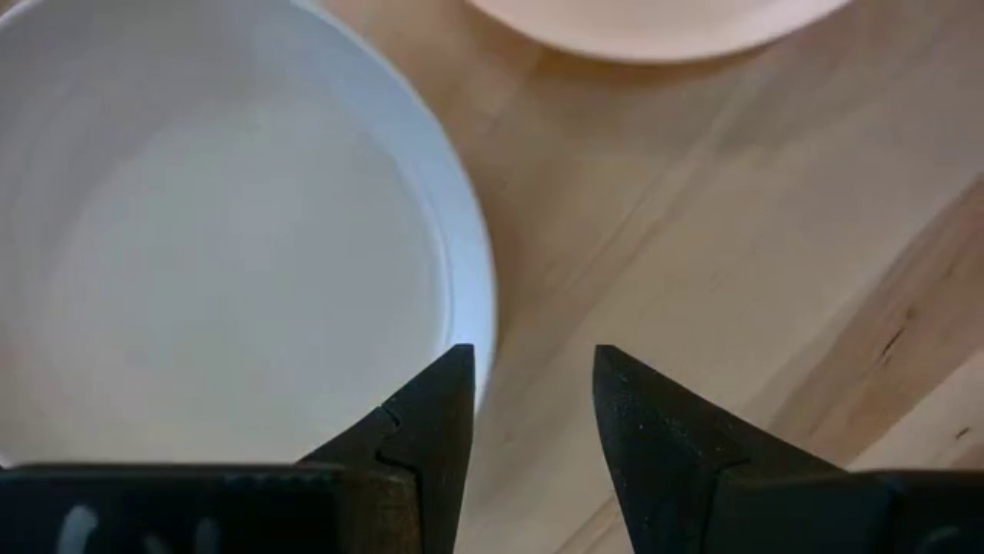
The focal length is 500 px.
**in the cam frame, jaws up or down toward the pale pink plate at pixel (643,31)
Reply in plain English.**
To be aimed dead at the pale pink plate, I should move in my camera view up.

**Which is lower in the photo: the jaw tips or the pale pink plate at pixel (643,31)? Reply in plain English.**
The jaw tips are lower in the photo.

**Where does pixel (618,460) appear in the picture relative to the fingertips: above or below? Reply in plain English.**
In the picture, pixel (618,460) is below the fingertips.

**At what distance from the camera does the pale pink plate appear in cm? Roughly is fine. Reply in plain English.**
Measured from the camera, the pale pink plate is 16 centimeters away.

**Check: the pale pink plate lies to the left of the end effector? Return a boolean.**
False

